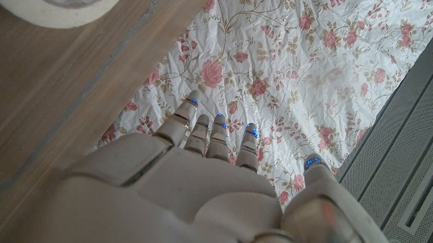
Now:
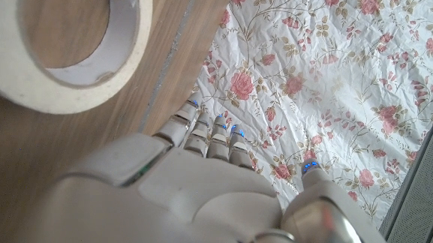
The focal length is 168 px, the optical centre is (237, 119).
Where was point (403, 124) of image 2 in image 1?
[334, 144]
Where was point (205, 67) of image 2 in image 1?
[180, 43]
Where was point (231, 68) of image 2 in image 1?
[205, 54]
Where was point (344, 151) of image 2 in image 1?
[287, 155]
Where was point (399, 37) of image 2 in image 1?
[345, 74]
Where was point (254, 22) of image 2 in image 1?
[236, 18]
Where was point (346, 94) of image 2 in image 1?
[298, 108]
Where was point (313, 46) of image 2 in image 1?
[281, 59]
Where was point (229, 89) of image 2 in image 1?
[198, 73]
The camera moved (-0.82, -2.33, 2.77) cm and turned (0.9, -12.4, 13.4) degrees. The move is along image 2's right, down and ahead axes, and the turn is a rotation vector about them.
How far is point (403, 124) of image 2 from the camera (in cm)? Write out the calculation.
Same point in image 1: (334, 144)
Lens distortion: small
Without the rotation = (334, 144) rotated by (-0.9, 12.4, -13.4) degrees = (395, 119)
Shift in x = 395 - 403 = -8 px, too small to triangulate
Depth: about 59.8 cm
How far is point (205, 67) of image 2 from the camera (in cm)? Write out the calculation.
Same point in image 1: (180, 43)
Lens distortion: small, but non-square pixels can throw off triangulation
Depth: about 54.0 cm
